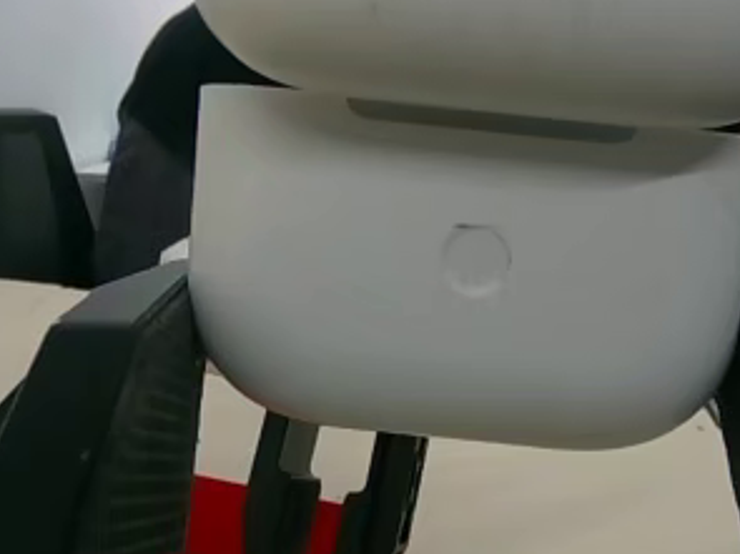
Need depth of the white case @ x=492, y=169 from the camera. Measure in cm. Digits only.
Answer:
8.5
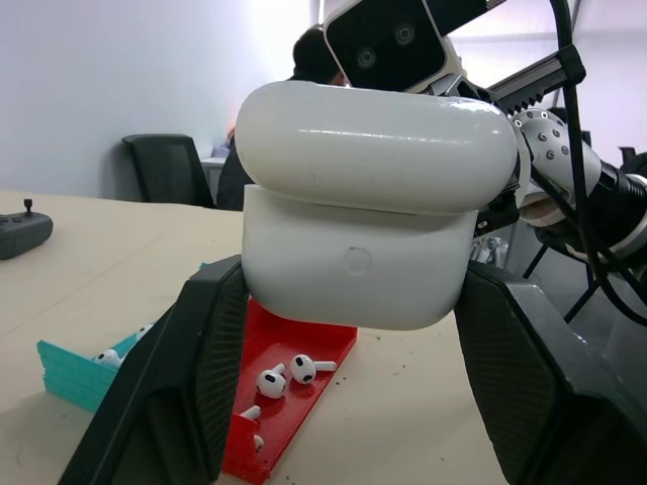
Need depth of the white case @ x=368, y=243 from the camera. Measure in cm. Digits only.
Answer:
8.5
